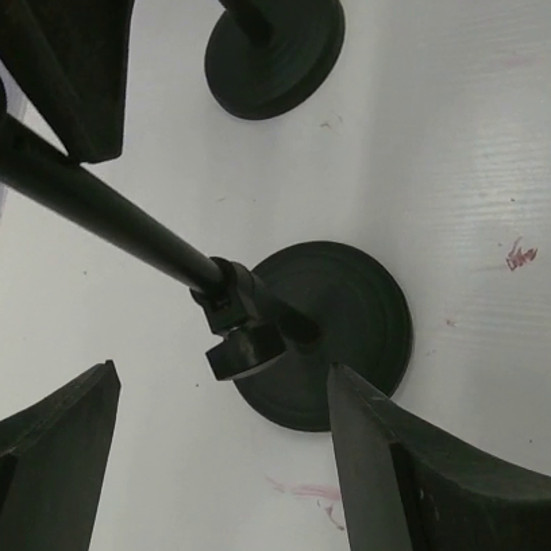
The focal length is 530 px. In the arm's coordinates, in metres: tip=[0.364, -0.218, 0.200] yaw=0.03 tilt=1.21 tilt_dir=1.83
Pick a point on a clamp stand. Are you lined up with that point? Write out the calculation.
Clamp stand: pixel (276, 43)
Going straight down, the gripper lands at: (406, 420)
Offset right in the picture ≈ -0.059 m
Offset up in the picture ≈ 0.264 m
Picture right, in the arm's axes = (cos(yaw), sin(yaw)) = (cos(0.03), sin(0.03)) = (1.000, 0.030)
Picture up, in the arm's axes = (-sin(yaw), cos(yaw)) = (-0.030, 1.000)
Move = offset right * picture right + offset up * picture up = -0.059 * (1.000, 0.030) + 0.264 * (-0.030, 1.000) = (-0.067, 0.262) m
Goal = tip + move = (0.364, -0.218) + (-0.067, 0.262) = (0.297, 0.044) m
Length of the move = sqrt((-0.067)^2 + 0.262^2) = 0.270 m
Lined up (within 0.02 m)? 0.270 >= 0.02, so no
